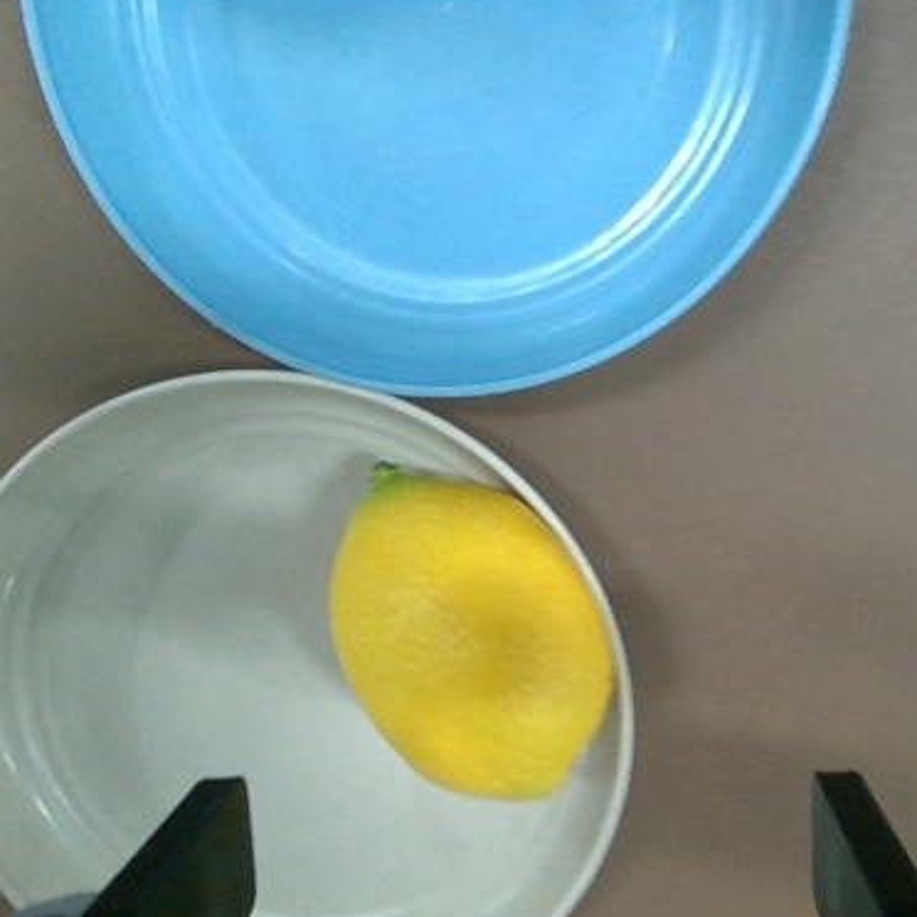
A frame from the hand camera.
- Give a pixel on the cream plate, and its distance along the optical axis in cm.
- (124, 634), 27 centimeters
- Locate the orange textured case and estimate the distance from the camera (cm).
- orange textured case not visible
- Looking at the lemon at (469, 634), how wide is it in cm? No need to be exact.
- 7 centimeters
